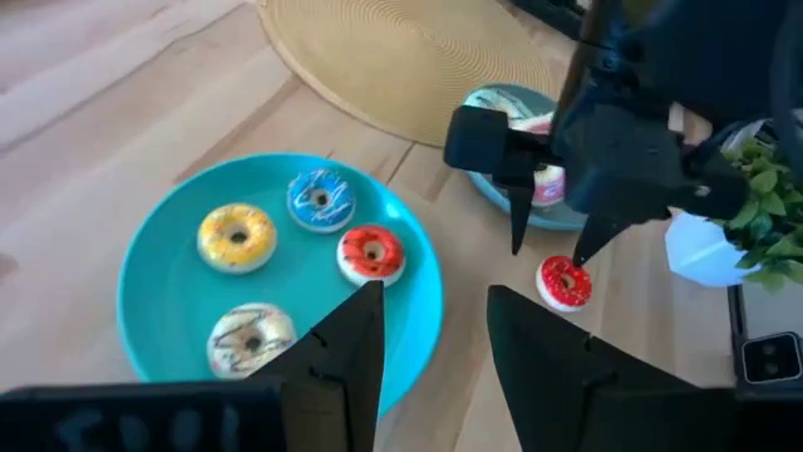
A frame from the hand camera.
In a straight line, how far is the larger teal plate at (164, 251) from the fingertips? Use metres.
About 0.225 metres straight-line.

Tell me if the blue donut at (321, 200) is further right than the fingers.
No

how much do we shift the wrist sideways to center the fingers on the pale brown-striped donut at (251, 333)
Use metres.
It's 0.106 metres left.

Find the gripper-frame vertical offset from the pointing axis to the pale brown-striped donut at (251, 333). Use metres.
It's 0.091 metres down in the gripper's frame.

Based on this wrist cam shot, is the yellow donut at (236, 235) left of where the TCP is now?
Yes

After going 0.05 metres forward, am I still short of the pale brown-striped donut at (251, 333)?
Yes

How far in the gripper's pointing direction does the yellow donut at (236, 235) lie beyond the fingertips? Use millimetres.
Something like 164 millimetres.

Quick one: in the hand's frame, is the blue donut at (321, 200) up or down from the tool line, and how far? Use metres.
You'd move 0.029 metres down.

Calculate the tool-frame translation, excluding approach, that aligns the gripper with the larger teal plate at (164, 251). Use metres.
It's 0.166 metres left and 0.047 metres down.

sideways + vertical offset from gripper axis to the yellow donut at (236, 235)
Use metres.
It's 0.126 metres left and 0.043 metres down.

